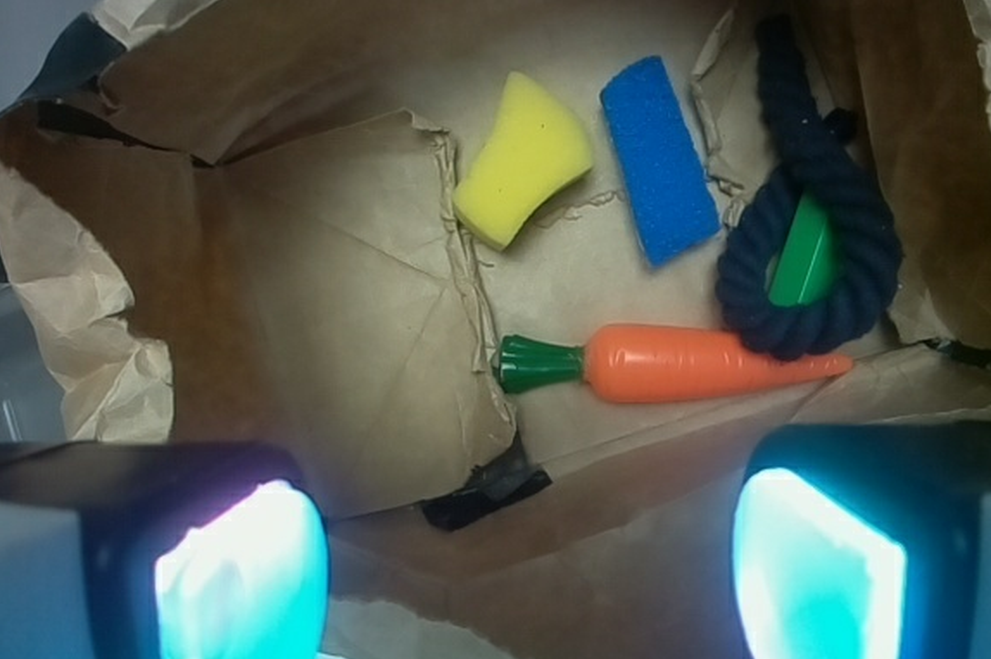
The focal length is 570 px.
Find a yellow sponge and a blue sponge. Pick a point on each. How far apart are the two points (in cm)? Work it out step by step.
Yellow sponge: pixel (523, 163), depth ≈ 19.5 cm
Blue sponge: pixel (658, 163), depth ≈ 20.0 cm
Offset in the image plane ≈ 4.8 cm
Depth offset = 20.0 − 19.5 = 0.5 cm
Straight-line distance = √(offset in the image plane² + depth offset²) = √(4.8² + 0.5²) = 4.8 cm
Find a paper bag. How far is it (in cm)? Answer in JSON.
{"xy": [311, 292], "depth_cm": 22.9}
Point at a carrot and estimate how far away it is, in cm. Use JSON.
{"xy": [675, 364], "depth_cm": 20.2}
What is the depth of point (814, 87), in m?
0.207
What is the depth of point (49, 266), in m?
0.118
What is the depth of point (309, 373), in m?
0.227
